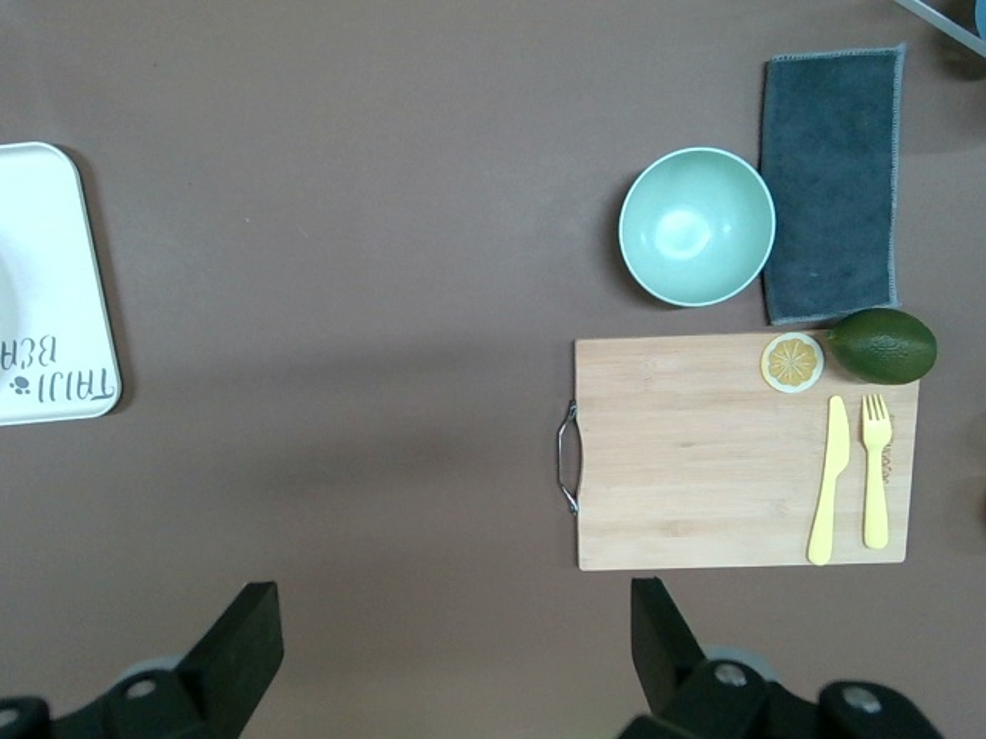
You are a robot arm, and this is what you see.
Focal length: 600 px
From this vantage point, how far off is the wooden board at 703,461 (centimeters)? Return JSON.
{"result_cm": 58.5}
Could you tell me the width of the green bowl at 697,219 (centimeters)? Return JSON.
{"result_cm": 13.3}
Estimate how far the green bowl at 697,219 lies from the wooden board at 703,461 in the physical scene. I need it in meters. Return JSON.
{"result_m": 0.232}
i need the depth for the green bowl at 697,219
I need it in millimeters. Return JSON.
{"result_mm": 546}
